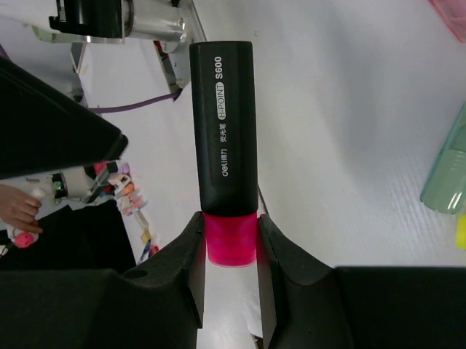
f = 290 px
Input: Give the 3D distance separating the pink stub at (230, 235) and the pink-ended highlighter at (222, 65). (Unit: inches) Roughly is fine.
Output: 3 inches
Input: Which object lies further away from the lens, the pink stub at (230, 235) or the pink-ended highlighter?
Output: The pink stub
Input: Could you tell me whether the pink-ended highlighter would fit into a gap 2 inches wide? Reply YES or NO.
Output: YES
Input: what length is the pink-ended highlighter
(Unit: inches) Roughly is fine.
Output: 4 inches
